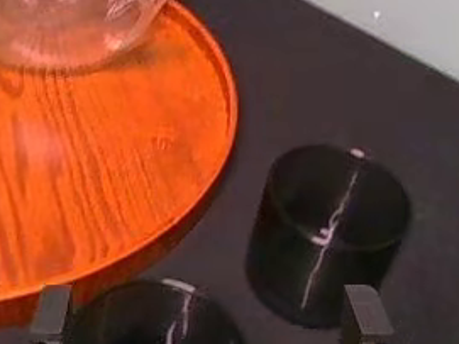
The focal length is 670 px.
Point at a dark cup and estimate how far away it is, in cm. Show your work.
Location: (334, 217)
Opposite edges: (303, 324), (352, 151)
Apparent size = √((352 − 303)² + (324 − 151)²) = 180 px
Actual size ≈ 8.4 cm
Depth = focal length × actual size / apparent size = 670 × 8.4 / 180 = 31.3 cm
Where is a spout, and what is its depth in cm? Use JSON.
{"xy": [131, 17], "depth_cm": 40.4}
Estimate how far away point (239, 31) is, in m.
0.50
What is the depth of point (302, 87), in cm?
45.3
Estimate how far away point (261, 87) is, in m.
0.45
